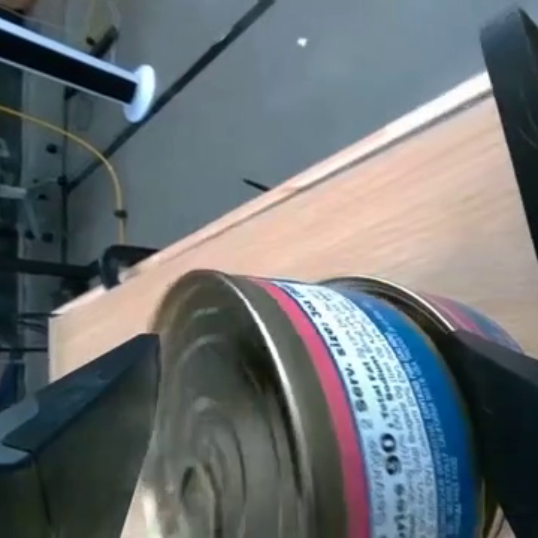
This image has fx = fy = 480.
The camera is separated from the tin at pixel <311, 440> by 8 cm.
